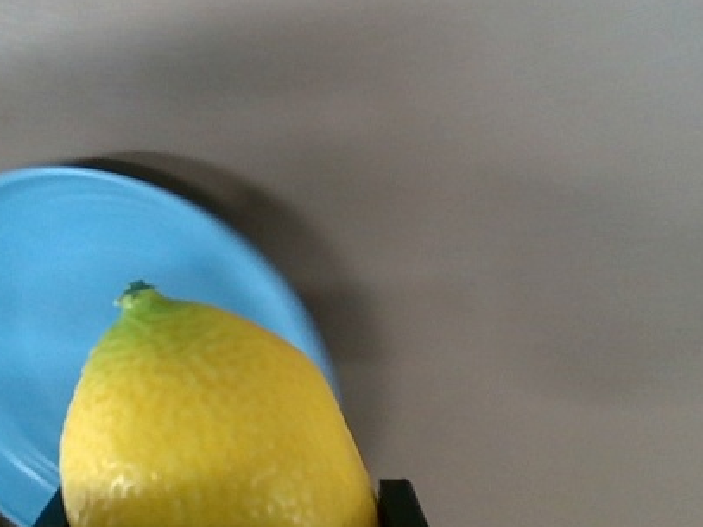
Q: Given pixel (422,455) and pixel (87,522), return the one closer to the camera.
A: pixel (87,522)
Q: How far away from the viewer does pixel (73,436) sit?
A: about 13.0 centimeters
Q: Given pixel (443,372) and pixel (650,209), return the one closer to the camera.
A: pixel (650,209)
